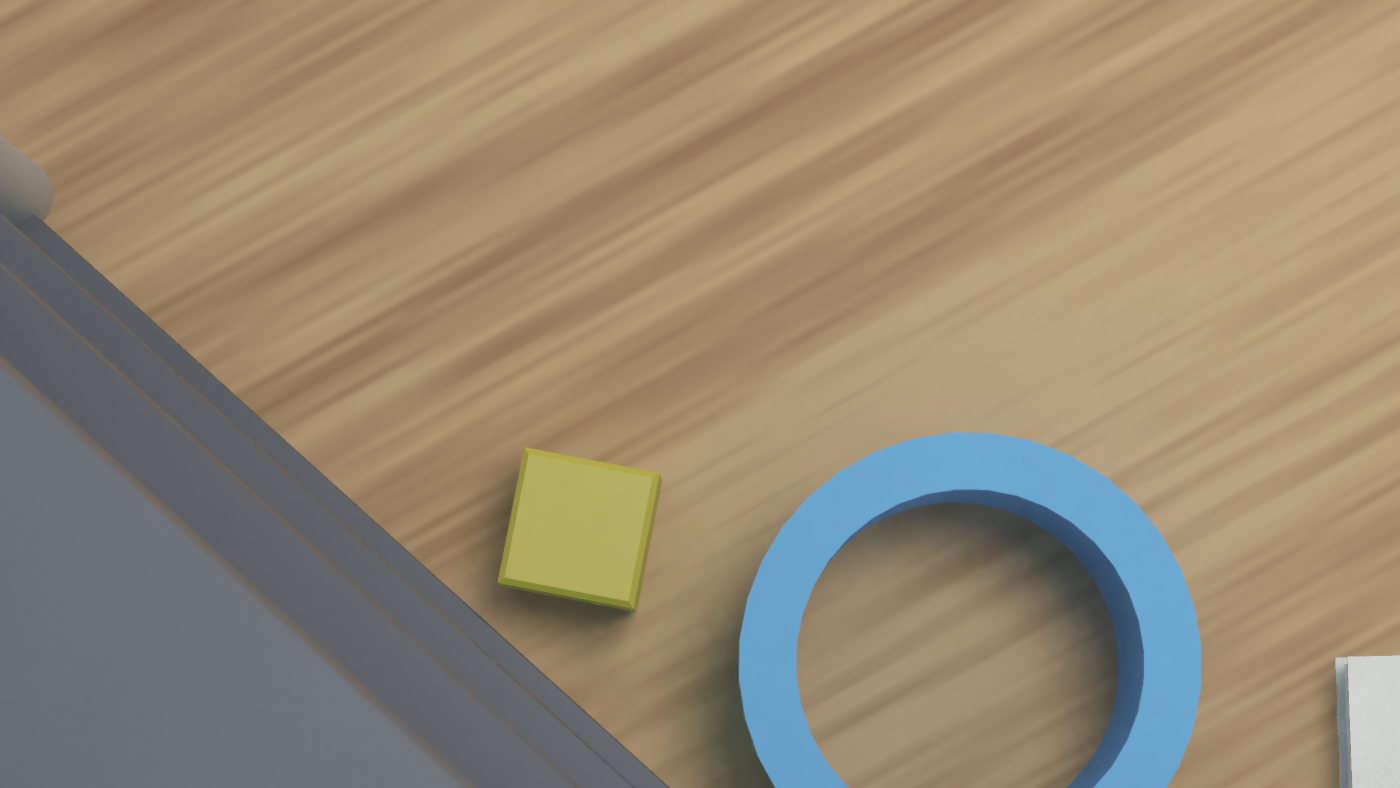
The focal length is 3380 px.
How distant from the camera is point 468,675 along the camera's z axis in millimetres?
625

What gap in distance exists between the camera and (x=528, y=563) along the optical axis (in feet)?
2.483

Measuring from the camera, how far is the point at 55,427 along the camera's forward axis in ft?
1.078

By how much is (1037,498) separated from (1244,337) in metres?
0.082

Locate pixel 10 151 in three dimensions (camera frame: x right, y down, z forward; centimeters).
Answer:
(-15.3, -5.4, 75.2)

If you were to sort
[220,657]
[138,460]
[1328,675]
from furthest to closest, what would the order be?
[1328,675], [138,460], [220,657]

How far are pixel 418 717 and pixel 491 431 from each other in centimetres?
31.8

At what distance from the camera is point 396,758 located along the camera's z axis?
12.81 inches

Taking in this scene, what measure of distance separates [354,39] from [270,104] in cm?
2.5

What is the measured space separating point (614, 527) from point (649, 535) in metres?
0.016

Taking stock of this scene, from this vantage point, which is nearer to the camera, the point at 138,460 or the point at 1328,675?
the point at 138,460

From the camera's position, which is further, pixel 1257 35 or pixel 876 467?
pixel 1257 35

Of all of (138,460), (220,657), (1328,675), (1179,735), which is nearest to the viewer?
(220,657)

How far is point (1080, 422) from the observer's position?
2.592 feet

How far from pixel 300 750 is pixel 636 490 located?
43.4cm

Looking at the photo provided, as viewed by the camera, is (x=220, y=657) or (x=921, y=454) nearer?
(x=220, y=657)

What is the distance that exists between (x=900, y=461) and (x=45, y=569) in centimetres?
42.8

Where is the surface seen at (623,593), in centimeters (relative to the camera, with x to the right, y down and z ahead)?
(-1.7, 4.5, 75.6)

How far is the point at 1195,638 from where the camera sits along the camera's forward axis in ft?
2.419

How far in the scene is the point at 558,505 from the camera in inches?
29.84

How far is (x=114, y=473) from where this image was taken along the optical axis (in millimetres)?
328

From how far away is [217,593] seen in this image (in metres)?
0.327

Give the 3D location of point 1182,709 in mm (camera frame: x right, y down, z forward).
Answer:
(105, 69, 736)
